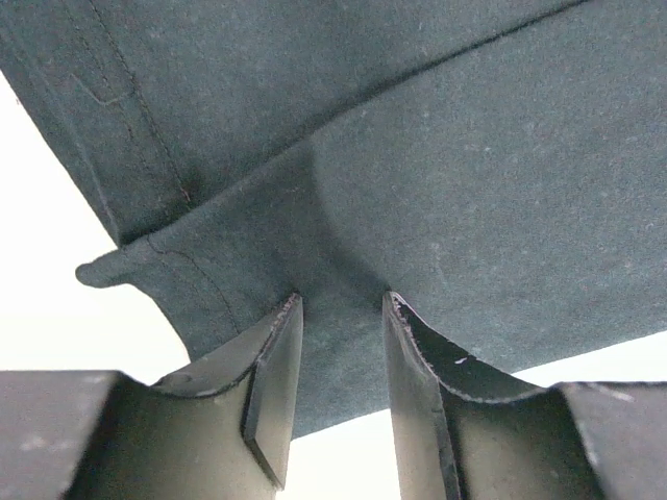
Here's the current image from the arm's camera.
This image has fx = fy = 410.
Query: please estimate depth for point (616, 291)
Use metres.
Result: 0.148 m
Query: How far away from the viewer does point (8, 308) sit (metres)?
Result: 0.147 m
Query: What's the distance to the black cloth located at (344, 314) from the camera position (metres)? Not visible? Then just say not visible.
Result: 0.152 m
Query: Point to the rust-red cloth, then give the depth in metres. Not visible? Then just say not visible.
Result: not visible
